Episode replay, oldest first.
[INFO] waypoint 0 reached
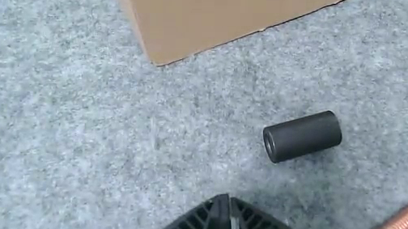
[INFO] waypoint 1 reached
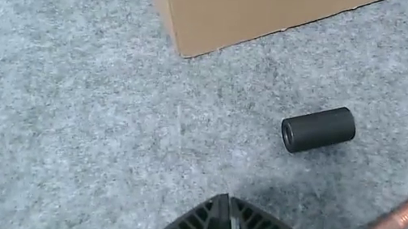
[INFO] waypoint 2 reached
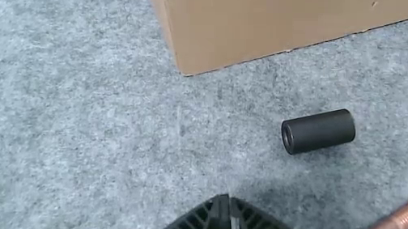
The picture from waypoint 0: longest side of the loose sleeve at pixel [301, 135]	37 mm.
